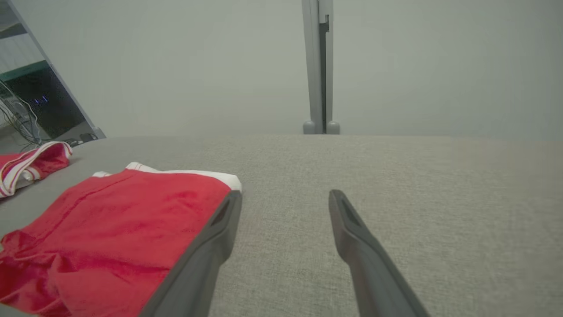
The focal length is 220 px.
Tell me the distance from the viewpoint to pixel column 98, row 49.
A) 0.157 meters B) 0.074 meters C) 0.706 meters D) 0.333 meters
C)
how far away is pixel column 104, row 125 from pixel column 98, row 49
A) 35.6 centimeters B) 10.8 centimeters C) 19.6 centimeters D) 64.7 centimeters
A)
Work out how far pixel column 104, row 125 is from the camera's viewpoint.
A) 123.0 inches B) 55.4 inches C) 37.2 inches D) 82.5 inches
C)
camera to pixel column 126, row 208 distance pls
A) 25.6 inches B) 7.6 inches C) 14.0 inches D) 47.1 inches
B)
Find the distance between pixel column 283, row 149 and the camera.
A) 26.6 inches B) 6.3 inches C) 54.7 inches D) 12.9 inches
D)
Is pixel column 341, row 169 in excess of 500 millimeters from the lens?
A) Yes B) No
B)
